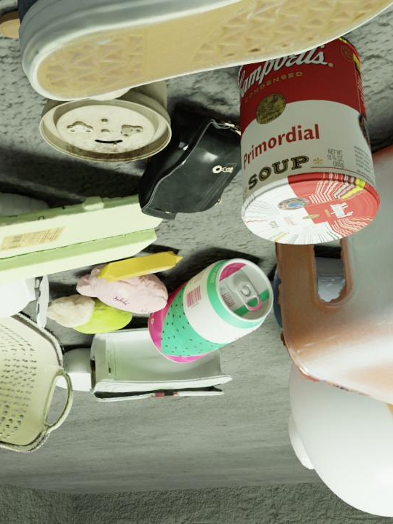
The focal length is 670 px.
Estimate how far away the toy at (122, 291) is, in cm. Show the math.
Edge pixels: (76, 284), (167, 297)
Physical span ≈ 11.0 cm
Span in pixels = √((167 − 76)² + (297 − 284)²) = 92 px
Depth = focal length × physical span / span in pixels = 670 × 11.0 / 92 = 80.1 cm
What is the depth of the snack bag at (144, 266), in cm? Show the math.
Edge pixels: (97, 275), (182, 257)
Physical span ≈ 9.5 cm
Span in pixels = √((182 − 97)² + (275 − 257)²) = 87 px
Depth = focal length × physical span / span in pixels = 670 × 9.5 / 87 = 73.2 cm
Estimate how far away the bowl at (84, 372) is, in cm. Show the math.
Edge pixels: (81, 347), (81, 392)
Physical span ≈ 7.4 cm
Span in pixels = 392 − 347 = 45 px
Depth = focal length × physical span / span in pixels = 670 × 7.4 / 45 = 110.2 cm
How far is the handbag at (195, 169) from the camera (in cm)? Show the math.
Edge pixels: (216, 119), (165, 219)
Physical span ≈ 9.4 cm
Span in pixels = √((216 − 165)² + (219 − 119)²) = 112 px
Depth = focal length × physical span / span in pixels = 670 × 9.4 / 112 = 56.2 cm
